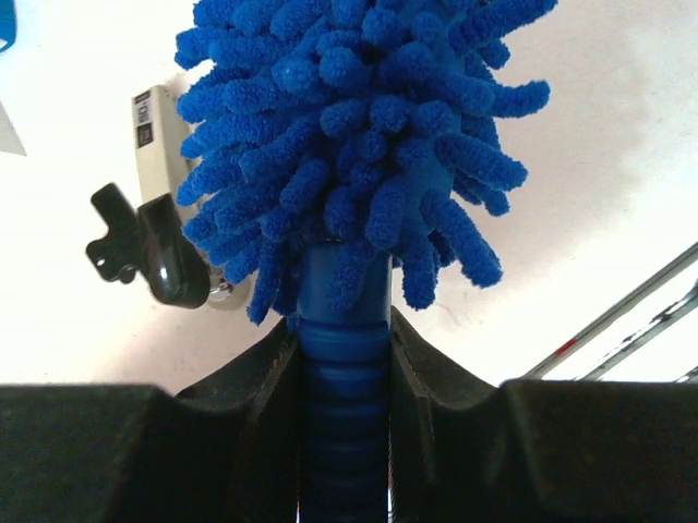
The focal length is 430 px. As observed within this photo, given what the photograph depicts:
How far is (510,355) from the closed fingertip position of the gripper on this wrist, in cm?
13.3

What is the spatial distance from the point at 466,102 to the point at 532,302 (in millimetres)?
167

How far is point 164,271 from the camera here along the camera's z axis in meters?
0.241

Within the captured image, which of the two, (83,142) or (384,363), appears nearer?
(384,363)

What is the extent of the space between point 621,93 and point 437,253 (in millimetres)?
176

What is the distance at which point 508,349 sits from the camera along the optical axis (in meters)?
0.239

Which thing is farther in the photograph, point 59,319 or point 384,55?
point 59,319

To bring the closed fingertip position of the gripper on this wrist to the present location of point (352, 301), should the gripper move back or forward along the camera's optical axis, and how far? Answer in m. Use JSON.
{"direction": "back", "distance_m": 0.045}

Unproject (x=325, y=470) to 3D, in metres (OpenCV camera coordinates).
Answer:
(-0.006, 0.053, 0.108)

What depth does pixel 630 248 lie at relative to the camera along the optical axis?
8.64 inches

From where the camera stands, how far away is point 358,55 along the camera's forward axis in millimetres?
99

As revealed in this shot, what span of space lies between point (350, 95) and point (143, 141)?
212 mm

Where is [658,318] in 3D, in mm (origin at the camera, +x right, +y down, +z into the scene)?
(158, 29, 216)

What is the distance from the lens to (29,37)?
0.351m

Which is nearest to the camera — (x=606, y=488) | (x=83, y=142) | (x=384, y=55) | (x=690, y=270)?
(x=606, y=488)

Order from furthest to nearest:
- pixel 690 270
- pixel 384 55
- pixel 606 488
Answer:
pixel 690 270 → pixel 384 55 → pixel 606 488

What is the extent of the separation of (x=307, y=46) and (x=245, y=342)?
227 millimetres

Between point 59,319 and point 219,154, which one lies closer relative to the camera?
point 219,154

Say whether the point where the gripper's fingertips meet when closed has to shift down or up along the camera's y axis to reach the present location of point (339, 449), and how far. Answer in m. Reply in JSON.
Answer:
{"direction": "down", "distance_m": 0.030}

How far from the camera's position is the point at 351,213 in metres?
0.100

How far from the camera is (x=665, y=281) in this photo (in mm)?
215

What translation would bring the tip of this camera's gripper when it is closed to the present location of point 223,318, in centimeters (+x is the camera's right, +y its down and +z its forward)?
(-8.6, 2.2, 14.8)

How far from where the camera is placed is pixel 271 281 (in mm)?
116

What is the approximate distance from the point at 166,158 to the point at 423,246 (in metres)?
0.209

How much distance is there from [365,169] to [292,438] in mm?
64

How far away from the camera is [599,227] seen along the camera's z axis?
0.224 meters

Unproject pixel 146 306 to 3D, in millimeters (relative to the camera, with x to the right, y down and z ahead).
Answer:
(-151, 34, 318)
